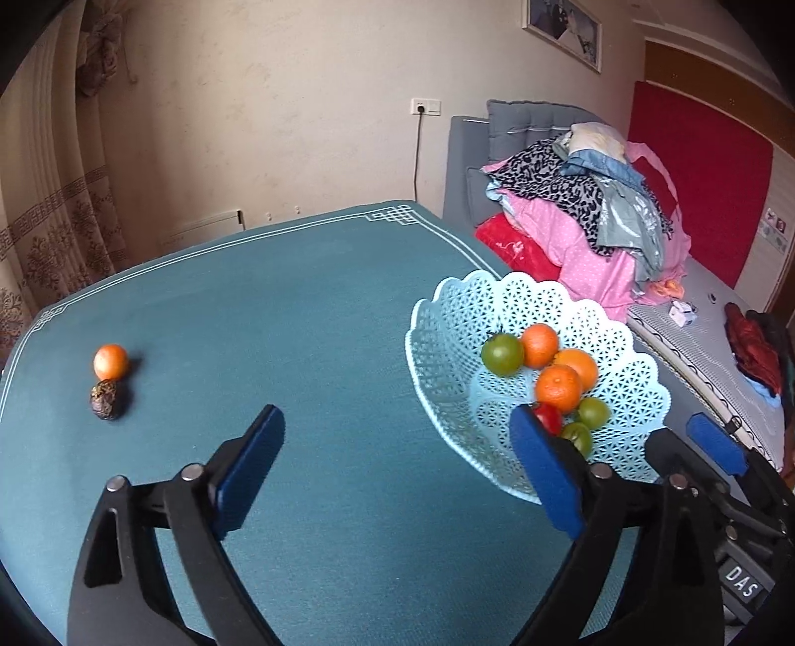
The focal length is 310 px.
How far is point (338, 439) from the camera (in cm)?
20.0
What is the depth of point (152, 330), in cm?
26.0
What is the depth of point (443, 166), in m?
1.54
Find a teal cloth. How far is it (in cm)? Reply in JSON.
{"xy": [371, 534], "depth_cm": 15.2}
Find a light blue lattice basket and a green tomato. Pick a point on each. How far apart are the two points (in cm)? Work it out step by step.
Light blue lattice basket: at (467, 402), depth: about 21.8 cm
Green tomato: at (501, 353), depth: about 22.4 cm
Difference across the image: about 4.5 cm
Depth difference = 22.4 - 21.8 = 0.6 cm
Distance = sqrt(difference across the image^2 + depth difference^2) = sqrt(4.5^2 + 0.6^2) = 4.5 cm
